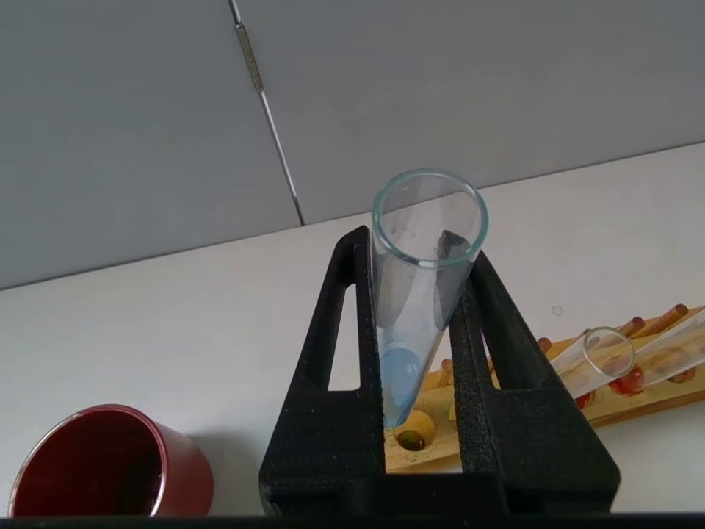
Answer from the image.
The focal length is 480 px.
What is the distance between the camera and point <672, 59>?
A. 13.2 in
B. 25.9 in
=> A. 13.2 in
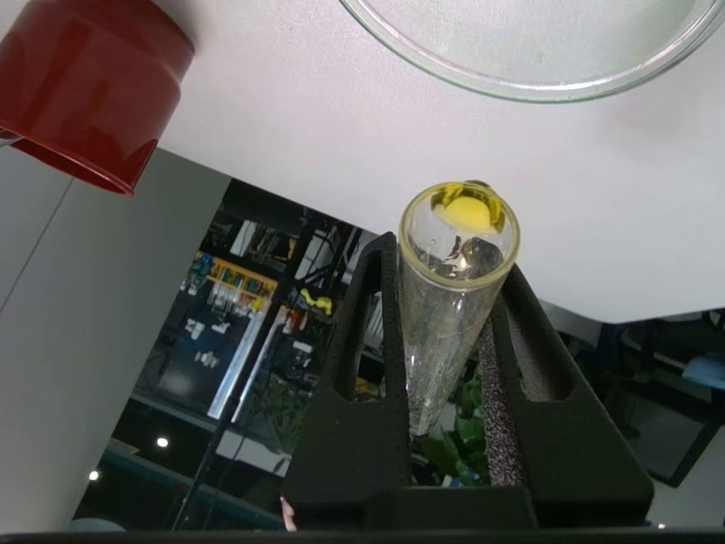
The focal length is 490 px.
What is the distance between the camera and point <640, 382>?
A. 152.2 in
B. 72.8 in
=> B. 72.8 in
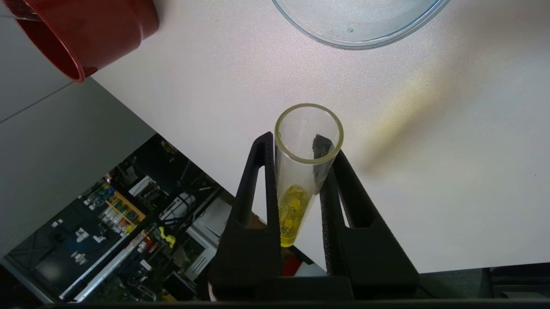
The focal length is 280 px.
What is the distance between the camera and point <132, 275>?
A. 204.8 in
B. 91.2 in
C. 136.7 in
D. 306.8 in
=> B. 91.2 in
